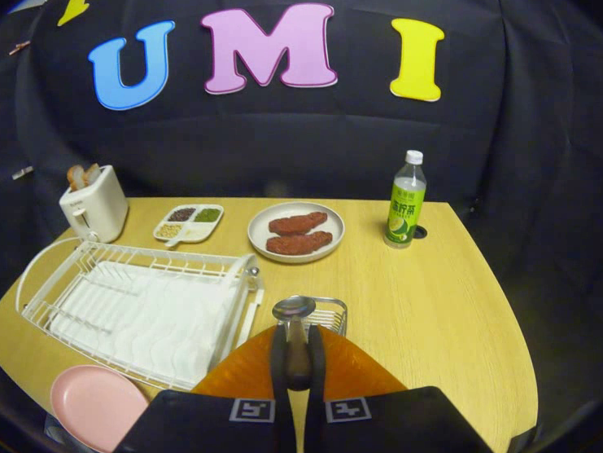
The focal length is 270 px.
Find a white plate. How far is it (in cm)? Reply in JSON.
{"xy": [259, 235], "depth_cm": 55.8}
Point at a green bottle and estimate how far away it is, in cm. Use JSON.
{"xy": [406, 201], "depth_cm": 45.0}
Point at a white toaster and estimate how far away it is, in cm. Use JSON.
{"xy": [95, 206], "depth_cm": 48.0}
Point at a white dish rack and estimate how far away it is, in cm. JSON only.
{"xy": [142, 303], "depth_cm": 37.8}
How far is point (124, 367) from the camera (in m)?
0.263
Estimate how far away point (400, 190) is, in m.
0.446
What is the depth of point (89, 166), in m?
0.724
